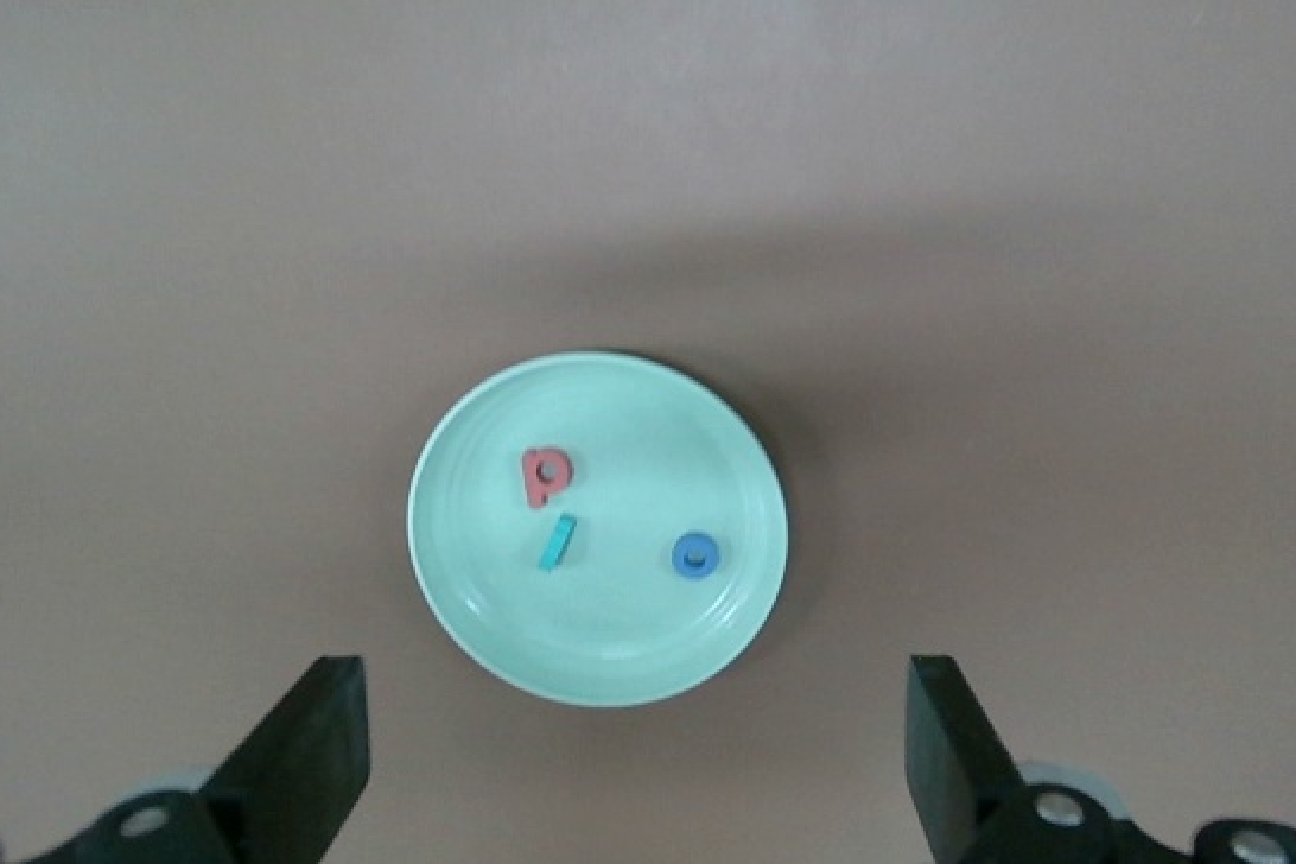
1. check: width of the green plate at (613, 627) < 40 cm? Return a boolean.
True
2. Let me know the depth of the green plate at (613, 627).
0.509 m.
